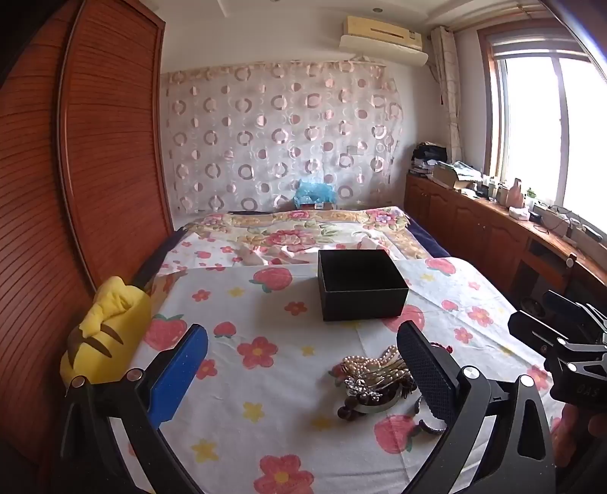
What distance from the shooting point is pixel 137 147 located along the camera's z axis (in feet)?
2.688

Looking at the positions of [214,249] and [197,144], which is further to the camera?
[197,144]

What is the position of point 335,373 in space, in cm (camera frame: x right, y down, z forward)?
(4.0, 14.1, 26.2)

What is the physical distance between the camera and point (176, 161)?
1.857 metres

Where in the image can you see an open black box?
(360, 289)

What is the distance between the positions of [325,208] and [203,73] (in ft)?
5.762

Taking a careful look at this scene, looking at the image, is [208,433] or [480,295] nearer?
[208,433]

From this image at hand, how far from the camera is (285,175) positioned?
82.04 inches

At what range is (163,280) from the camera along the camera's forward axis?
0.573m

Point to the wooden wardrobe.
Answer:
(76, 171)

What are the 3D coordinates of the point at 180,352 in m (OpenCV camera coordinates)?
(-0.049, 0.037, 0.079)

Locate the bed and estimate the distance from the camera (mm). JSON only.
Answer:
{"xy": [304, 228], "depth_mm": 1380}

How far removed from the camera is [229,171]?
1.989m

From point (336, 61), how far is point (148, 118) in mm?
1705

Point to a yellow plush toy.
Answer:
(106,331)

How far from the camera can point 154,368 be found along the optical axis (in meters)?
0.066

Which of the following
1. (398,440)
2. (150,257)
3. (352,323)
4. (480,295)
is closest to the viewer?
(398,440)

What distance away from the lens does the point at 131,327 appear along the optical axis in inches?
17.80

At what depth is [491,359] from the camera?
0.241m

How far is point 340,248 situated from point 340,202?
1.202m

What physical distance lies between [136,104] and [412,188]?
2361 millimetres
